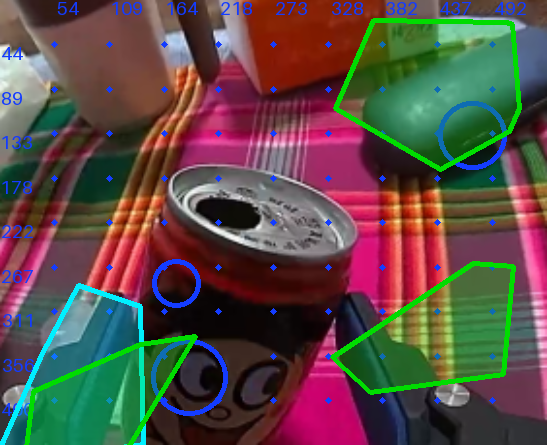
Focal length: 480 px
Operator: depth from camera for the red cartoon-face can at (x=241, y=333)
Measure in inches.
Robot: 3.9 inches.
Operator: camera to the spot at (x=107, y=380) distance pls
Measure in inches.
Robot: 3.7 inches.
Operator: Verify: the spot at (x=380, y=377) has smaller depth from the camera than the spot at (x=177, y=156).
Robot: Yes.
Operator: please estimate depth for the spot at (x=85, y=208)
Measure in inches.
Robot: 10.1 inches.
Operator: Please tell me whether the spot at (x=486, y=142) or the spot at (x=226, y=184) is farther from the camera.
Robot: The spot at (x=486, y=142).
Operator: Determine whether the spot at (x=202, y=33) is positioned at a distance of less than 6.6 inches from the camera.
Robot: No.
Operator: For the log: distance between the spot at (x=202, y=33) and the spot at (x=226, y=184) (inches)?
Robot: 6.7 inches.
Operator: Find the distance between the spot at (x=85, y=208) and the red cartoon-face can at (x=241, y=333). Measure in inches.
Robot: 7.5 inches.
